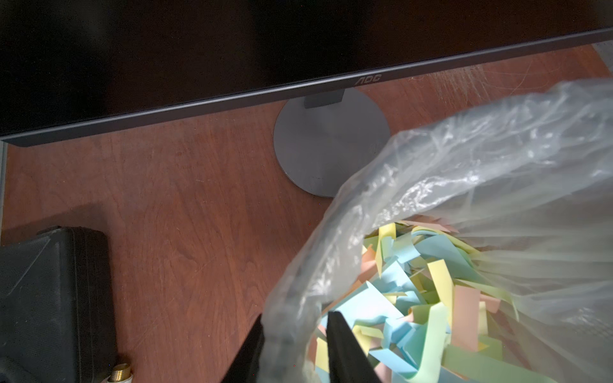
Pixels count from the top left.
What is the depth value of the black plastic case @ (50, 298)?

24.4cm

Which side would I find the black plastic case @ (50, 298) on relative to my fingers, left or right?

left

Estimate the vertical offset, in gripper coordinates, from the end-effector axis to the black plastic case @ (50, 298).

12.3cm down

